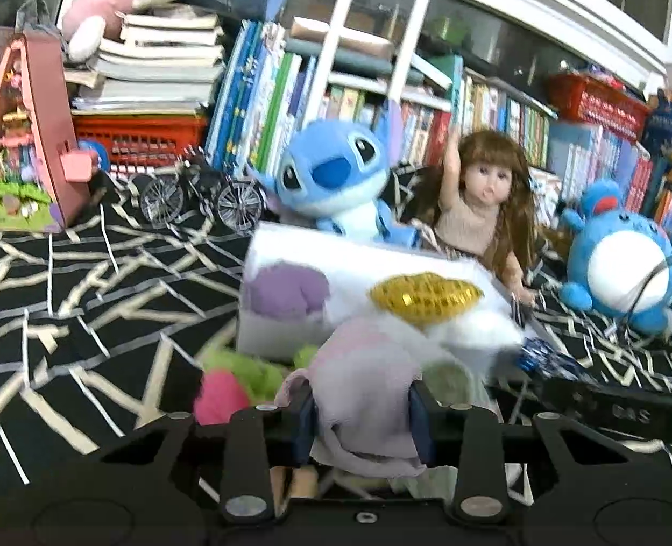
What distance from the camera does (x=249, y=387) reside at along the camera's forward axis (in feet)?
0.708

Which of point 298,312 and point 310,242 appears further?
point 310,242

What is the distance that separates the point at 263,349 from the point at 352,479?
118mm

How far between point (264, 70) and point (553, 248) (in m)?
0.570

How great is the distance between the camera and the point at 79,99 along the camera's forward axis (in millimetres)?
440

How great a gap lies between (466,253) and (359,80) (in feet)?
0.981

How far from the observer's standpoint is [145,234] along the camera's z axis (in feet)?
1.477

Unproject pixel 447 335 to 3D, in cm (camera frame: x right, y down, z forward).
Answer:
(9.3, 5.2, 32.6)

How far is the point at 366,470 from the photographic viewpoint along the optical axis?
0.127 meters

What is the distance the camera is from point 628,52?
26.32 inches

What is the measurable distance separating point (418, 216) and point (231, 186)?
0.280 m

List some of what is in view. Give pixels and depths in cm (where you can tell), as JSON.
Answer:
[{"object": "gold sequin pouch", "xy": [425, 296], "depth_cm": 33.2}, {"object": "pale pink-lilac cloth", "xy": [362, 378], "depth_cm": 13.3}, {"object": "white box", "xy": [282, 247], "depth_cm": 48.1}, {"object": "blue Stitch plush", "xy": [333, 177], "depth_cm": 46.5}, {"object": "pink house model", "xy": [19, 142]}, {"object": "round blue plush", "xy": [622, 263], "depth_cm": 49.7}]

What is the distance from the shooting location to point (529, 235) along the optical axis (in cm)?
51.9

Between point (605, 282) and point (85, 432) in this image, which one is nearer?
point (85, 432)

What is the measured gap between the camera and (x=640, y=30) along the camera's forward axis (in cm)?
62.0

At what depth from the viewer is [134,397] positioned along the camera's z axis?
8.68 inches

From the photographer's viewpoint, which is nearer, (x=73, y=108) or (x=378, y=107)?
(x=73, y=108)

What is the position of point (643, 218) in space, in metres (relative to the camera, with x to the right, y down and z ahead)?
(0.512, -0.101, 0.527)
